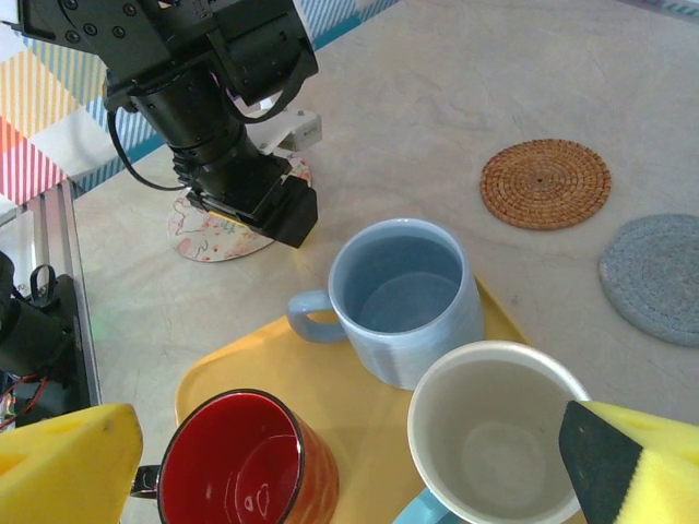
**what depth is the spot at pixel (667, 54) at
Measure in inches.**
Estimated at 17 in.

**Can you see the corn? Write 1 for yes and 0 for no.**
0

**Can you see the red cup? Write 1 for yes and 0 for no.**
1

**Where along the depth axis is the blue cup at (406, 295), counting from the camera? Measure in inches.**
It's about 14 in away.

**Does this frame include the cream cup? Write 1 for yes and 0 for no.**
1

